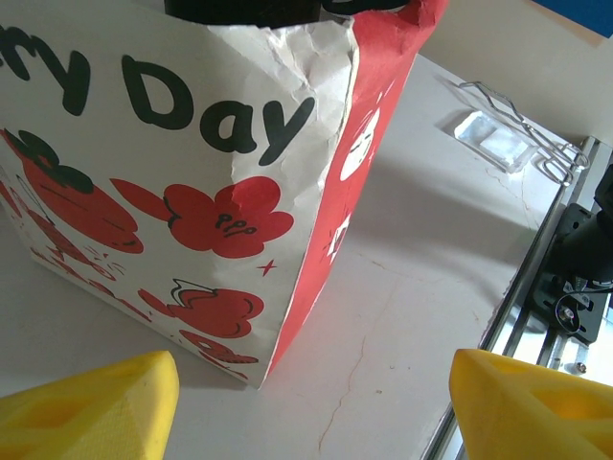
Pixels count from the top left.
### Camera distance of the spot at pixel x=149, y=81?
10.1 cm.

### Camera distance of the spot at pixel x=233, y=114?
9.6 cm.

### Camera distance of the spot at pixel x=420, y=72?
61.9 cm.

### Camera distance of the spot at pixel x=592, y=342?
36.3 cm.

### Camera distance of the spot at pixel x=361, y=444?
27.3 cm.

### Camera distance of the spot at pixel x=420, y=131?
51.8 cm.

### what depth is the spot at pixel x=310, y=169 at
11.4 cm.

